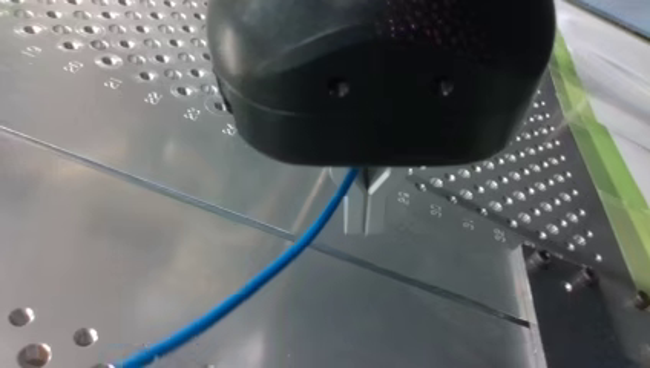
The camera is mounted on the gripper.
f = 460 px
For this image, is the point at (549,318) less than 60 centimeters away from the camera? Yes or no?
Yes.
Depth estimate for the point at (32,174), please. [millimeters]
180 millimeters.
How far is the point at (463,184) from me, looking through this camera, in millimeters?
285 millimeters.
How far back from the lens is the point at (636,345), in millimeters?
243 millimeters.
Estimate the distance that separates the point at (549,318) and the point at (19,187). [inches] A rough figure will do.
9 inches.
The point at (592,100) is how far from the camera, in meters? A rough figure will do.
0.48 meters.
